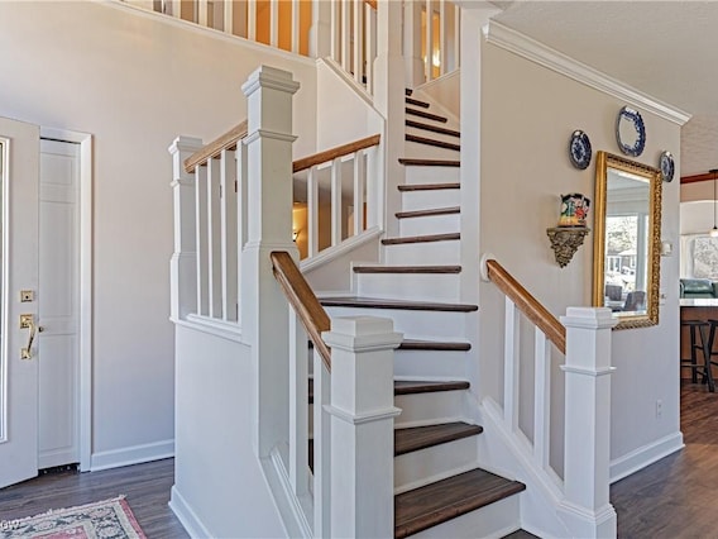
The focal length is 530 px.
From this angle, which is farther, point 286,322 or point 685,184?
point 685,184

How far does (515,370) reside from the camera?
2354 millimetres

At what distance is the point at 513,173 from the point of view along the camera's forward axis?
2.63 meters

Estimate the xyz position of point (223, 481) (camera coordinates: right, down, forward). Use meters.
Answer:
(-0.56, 0.87, 2.18)

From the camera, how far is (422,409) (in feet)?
7.68

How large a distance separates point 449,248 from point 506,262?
41 cm

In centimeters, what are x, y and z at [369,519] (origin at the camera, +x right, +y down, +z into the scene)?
(3, 64, 136)

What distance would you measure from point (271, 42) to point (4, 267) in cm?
246

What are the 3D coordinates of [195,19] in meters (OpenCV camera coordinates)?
(-1.22, -1.87, 3.96)

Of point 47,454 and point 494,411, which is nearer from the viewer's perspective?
point 494,411

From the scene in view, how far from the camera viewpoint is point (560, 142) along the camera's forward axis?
2.89 m

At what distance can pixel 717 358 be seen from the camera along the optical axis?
6.27 metres

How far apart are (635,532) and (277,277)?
2.07 meters

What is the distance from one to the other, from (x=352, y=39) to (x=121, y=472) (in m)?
4.01

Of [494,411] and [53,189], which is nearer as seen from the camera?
[494,411]

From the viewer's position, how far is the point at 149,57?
3489mm

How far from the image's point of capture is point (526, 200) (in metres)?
2.70

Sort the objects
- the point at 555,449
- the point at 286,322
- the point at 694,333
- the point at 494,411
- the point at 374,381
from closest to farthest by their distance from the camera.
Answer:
the point at 374,381
the point at 286,322
the point at 494,411
the point at 555,449
the point at 694,333

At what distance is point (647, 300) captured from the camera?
11.4 feet

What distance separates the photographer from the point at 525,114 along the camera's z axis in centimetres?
269

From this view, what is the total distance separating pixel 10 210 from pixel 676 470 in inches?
167

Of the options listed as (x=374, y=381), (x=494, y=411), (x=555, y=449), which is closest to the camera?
(x=374, y=381)

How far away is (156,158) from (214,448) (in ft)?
6.88
